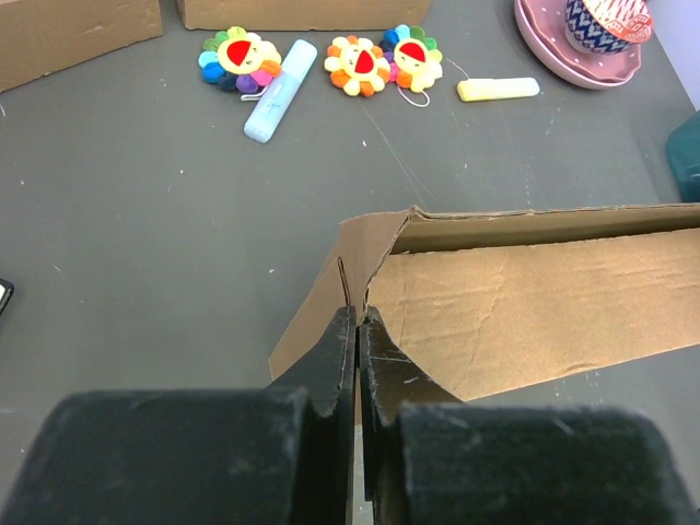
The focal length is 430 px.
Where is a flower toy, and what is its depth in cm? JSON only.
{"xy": [358, 66], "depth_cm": 41.6}
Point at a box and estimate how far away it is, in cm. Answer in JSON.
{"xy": [499, 301], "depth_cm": 17.8}
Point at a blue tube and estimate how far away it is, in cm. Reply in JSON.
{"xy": [264, 120], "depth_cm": 36.4}
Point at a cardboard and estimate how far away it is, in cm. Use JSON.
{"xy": [273, 15], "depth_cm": 40.1}
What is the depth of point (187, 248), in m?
0.319
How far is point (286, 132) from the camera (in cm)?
38.3
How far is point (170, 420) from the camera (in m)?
0.033
